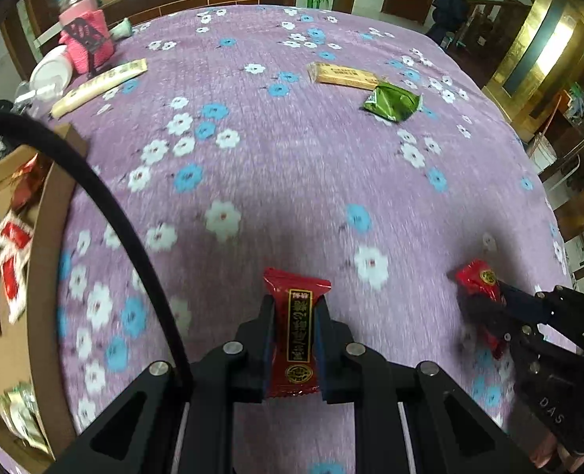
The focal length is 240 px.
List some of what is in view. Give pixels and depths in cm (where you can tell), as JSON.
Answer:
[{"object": "white cup", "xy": [51, 74]}, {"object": "black cable", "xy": [109, 211]}, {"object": "cardboard box", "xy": [53, 235]}, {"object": "green packet", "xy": [392, 101], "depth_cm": 18.4}, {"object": "yellow biscuit packet", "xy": [344, 75], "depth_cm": 20.9}, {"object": "long cream packet", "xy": [101, 86]}]

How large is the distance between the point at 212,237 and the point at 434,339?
0.15 meters

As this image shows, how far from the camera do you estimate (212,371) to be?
6.5 cm

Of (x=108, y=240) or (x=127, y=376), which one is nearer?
(x=127, y=376)

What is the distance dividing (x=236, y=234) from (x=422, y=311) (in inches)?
4.96

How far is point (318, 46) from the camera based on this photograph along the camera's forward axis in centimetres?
25.6

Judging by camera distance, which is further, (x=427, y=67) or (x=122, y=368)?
(x=427, y=67)

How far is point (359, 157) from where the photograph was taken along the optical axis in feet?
0.58

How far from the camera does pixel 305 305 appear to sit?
10.9cm

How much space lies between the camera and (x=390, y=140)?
189 millimetres

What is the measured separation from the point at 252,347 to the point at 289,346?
0.092 feet

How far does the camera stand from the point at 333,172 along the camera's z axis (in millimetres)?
167

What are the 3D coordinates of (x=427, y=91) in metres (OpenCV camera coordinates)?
(0.175, -0.190, 0.238)

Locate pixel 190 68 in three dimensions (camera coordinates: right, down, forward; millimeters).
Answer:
(-116, -195, 213)

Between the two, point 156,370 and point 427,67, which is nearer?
point 156,370

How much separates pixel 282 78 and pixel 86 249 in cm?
23.4

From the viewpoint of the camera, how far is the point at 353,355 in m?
0.07

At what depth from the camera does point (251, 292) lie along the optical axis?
0.13 metres
